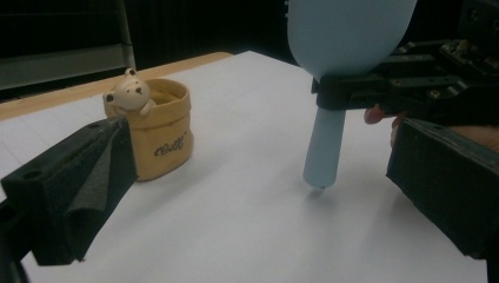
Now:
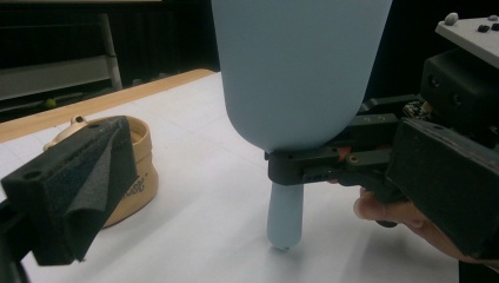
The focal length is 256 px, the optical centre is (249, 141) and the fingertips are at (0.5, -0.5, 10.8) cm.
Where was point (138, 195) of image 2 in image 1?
[178, 151]
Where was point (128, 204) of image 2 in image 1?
[170, 159]
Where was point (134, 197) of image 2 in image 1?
[175, 153]
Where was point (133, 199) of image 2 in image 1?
[174, 155]
